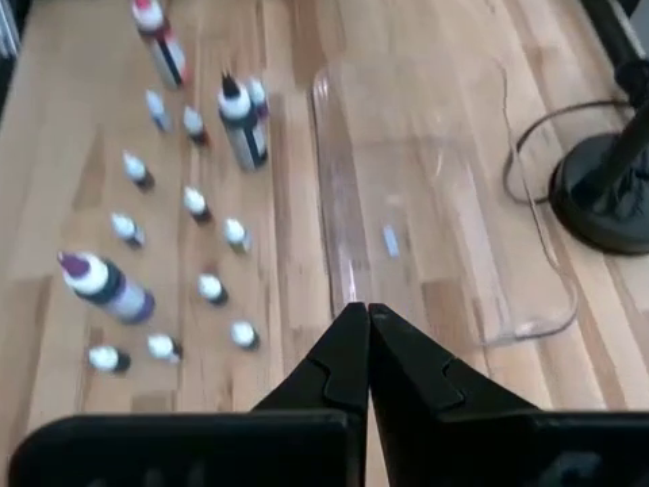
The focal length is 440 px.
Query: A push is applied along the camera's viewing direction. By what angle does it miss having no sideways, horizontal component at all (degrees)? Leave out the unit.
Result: 24
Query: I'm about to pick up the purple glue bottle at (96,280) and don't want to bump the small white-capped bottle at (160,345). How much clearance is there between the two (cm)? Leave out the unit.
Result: 2.8
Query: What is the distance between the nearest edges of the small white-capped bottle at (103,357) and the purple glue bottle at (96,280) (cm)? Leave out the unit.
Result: 2.3
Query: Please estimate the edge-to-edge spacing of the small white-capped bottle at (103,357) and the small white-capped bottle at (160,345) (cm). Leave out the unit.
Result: 2.9
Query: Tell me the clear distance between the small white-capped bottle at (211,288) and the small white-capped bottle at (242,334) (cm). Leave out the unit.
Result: 3.1
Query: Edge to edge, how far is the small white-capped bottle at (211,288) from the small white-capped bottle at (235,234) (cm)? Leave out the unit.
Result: 3.7
